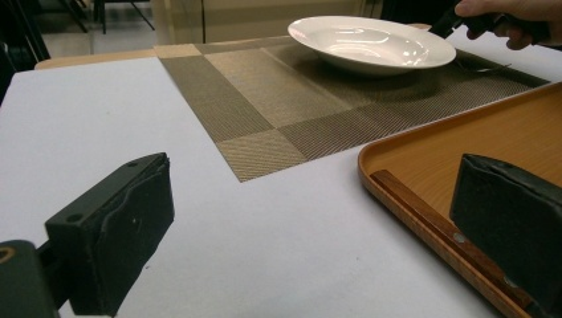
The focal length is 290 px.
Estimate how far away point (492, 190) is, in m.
0.076
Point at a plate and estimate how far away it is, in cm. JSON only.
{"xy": [370, 43], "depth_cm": 43.5}
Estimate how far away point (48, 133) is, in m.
0.230
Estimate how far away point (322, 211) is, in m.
0.181
